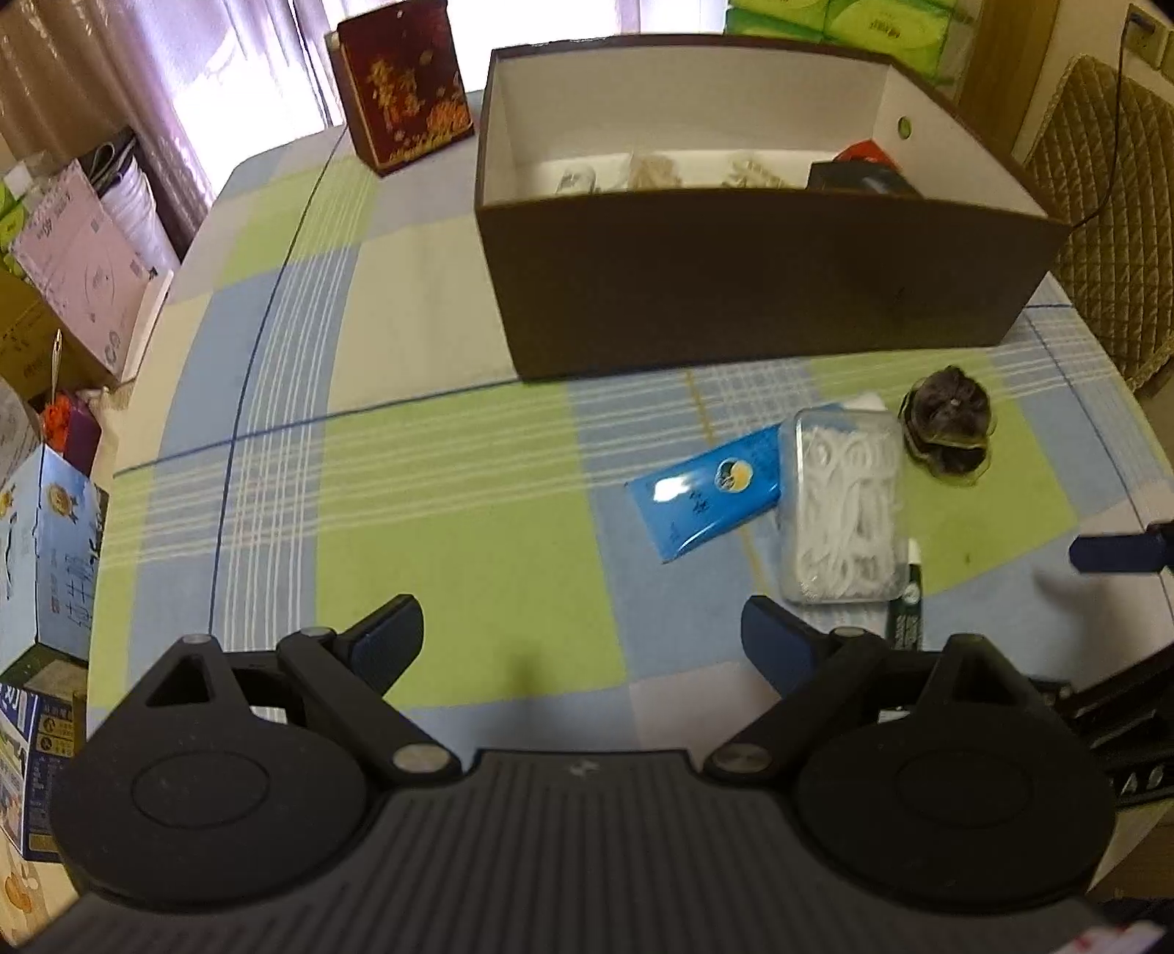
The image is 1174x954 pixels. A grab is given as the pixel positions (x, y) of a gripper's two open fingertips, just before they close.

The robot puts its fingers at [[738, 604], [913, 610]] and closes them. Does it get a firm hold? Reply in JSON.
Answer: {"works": false, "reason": "blocked"}

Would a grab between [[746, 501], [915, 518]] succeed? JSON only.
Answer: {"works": true}

